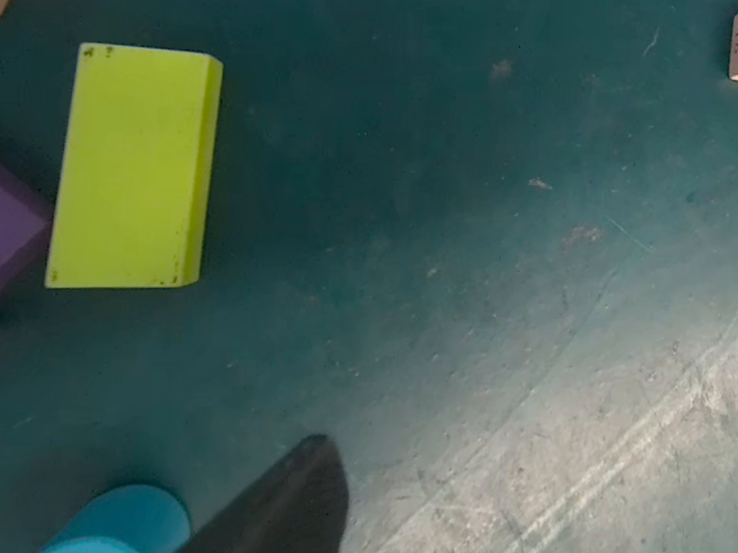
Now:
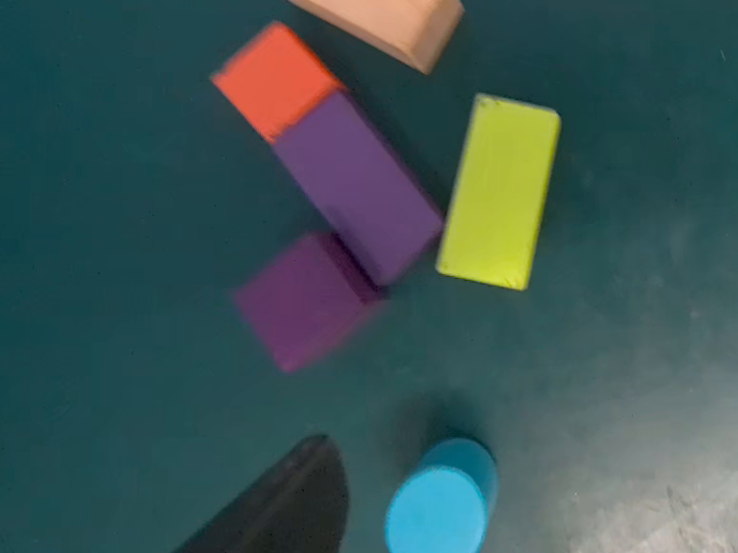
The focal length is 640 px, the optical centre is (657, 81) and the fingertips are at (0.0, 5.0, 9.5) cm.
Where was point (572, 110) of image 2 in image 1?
[240, 50]
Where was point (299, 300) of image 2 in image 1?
out of view
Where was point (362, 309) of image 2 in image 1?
out of view
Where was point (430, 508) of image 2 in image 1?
out of view
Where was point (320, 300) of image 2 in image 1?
out of view
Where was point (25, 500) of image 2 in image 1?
out of view
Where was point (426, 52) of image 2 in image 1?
out of view
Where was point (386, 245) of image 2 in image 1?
out of view
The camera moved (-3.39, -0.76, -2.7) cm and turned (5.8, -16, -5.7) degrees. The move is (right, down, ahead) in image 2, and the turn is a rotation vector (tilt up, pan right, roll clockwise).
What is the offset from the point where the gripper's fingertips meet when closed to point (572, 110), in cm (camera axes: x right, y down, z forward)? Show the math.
Same point in image 1: (240, 50)
Lens distortion: small
With the camera's turn undone = (240, 50) rotated by (-5.8, 16, 5.7) degrees = (462, 87)
Parallax in x = 462 − 572 = -110 px
Pixels from centre = 462 − 657 = -195 px
Depth = (focal length × move right − pixels from centre × move ahead) ÷ parallax = (640 × (-3.39) − (-195) × (-2.7)) ÷ (-110) = (-2169.6 − 526.5) ÷ (-110) = -2696.1 ÷ (-110) = 24.5 cm
Right of the camera = (x − centre x) × depth ÷ focal length = (572 − 657) × 24.5 ÷ 640 = -3.3 cm
Down from the camera = (y − centre y) × depth ÷ focal length = (110 − 81) × 24.5 ÷ 640 = 1.1 cm
Offset = (right, down, depth) − fingertips = (-3.3, 1.1, 24.5) − (0.0, 5.0, 9.5) = (-3.3, -3.9, 15.0) cm
Between the fingers? no
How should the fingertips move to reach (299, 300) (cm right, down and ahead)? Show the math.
Same point in image 1: out of view, so can't triangulate
Estimated depth ≈ 19.9 cm
Right of the camera ≈ -11.1 cm
Down from the camera ≈ 6.3 cm
Offset = (right, down, depth) − fingertips = (-11.1, 6.3, 19.9) − (0.0, 5.0, 9.5) = (-11.1, 1.3, 10.4) cm
Between the fingers? no
